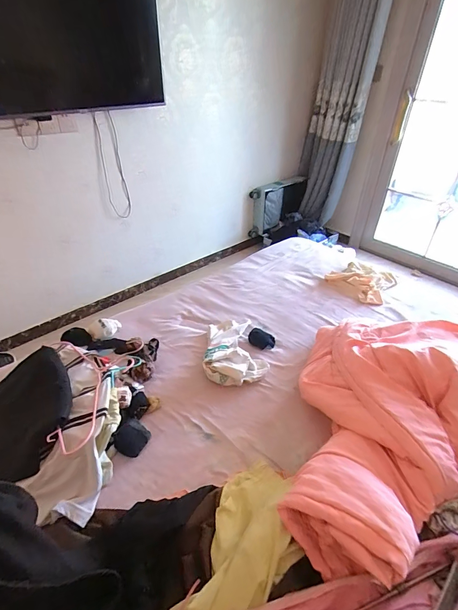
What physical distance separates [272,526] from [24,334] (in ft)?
5.343

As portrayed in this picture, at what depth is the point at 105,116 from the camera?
4.830 ft

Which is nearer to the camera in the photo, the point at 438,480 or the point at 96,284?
the point at 438,480

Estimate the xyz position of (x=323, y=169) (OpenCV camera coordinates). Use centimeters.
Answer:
(65.3, -93.5, 224.8)

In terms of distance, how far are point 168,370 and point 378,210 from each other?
6.697 ft

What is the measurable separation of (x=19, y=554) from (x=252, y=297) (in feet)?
3.474

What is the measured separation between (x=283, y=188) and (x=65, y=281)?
159.1 centimetres

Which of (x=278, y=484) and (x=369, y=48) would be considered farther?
(x=369, y=48)

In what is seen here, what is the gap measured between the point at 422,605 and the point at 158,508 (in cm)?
51.4

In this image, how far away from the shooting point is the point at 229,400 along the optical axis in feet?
3.112

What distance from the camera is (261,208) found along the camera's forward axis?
237.1 cm

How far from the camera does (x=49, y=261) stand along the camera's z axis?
1731mm

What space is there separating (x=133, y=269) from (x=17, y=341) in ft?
2.407

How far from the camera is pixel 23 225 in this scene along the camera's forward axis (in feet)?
5.156

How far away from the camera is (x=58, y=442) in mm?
734

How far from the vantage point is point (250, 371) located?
1.006 metres

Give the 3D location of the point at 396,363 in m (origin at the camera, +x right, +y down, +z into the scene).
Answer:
(0.411, 0.145, 0.799)

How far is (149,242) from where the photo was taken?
6.688 feet

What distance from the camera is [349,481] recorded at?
1.963 feet

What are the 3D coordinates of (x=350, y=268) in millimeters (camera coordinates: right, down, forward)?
(530, -158, 1420)

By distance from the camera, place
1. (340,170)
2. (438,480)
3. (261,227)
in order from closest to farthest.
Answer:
(438,480) < (340,170) < (261,227)

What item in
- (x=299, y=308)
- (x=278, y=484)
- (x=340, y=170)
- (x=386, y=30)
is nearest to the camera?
(x=278, y=484)

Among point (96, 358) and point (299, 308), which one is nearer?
point (96, 358)
